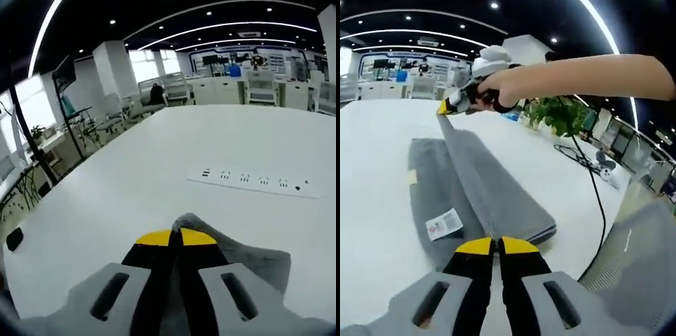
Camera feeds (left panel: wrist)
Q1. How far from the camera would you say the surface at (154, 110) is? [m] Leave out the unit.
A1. 2.318

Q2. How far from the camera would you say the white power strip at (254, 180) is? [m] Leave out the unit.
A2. 0.257

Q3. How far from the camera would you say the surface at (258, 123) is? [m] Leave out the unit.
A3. 0.450

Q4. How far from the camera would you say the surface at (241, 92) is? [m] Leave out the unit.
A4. 2.002

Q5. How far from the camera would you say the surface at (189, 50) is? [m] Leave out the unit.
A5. 5.321

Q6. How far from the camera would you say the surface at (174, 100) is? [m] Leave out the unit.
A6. 2.476

